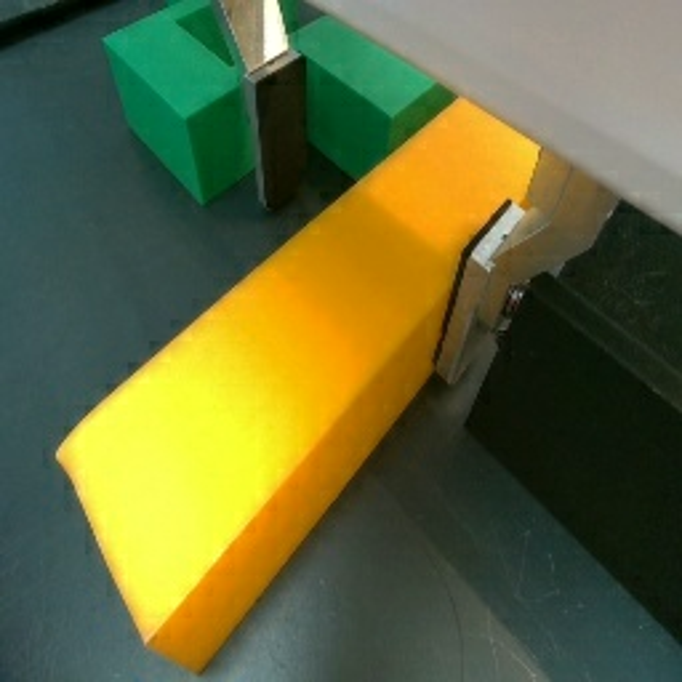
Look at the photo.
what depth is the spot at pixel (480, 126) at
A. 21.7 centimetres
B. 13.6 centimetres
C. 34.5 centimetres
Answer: B
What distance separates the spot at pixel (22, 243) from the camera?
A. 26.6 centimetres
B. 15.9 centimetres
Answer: B
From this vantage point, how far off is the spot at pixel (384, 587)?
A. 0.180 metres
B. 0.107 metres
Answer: B
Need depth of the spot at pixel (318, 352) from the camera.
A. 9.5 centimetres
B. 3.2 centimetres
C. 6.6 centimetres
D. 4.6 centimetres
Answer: A
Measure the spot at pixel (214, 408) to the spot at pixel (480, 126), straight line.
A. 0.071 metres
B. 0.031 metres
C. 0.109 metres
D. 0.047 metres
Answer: C
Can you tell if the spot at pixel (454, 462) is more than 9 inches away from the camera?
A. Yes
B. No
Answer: B
